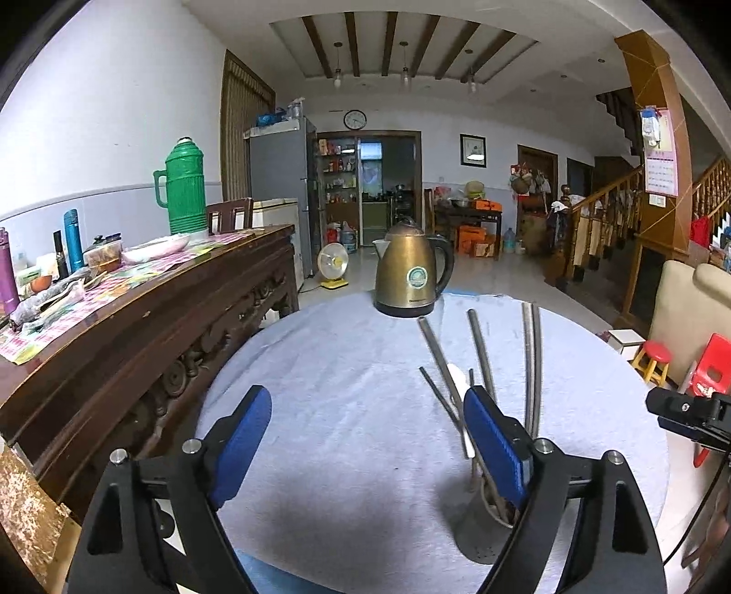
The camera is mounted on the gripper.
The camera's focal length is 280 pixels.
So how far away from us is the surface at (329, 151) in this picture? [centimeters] Depth: 408 cm.
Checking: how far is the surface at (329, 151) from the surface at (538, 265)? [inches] Close to 150 in.
